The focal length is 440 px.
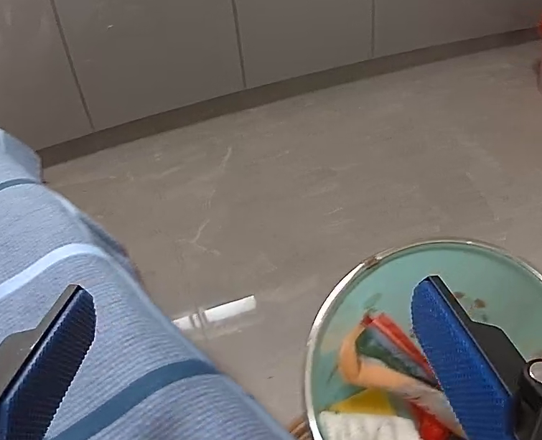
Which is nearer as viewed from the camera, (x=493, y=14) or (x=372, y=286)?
(x=372, y=286)

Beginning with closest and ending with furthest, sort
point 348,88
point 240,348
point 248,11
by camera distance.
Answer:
point 240,348 < point 248,11 < point 348,88

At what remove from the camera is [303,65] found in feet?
3.904

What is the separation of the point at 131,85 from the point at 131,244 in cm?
41.5

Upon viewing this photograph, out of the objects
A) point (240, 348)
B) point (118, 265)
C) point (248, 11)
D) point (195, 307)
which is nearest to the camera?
point (118, 265)

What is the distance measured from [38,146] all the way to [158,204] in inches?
15.62

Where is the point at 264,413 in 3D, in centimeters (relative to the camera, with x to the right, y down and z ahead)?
(-0.2, 9.5, 20.1)

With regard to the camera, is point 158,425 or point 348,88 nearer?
point 158,425

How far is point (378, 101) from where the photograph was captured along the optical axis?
1.221 metres

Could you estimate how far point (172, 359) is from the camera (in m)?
0.198

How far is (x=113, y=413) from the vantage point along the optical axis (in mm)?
172

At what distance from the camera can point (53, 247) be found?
0.244m

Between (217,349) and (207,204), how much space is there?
365 mm

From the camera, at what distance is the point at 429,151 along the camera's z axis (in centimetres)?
105.6

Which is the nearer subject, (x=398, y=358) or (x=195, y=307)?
(x=398, y=358)

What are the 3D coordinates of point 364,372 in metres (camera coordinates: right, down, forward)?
(0.078, 0.129, 0.352)

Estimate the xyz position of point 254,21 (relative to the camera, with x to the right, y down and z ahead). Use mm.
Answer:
(-39, -502, 1044)

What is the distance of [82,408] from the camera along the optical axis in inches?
6.83

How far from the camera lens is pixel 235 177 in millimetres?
1046

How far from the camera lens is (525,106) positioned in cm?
116.5

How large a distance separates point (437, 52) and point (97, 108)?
1.080m

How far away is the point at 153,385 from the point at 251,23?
103.8 centimetres

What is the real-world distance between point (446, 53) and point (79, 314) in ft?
4.963
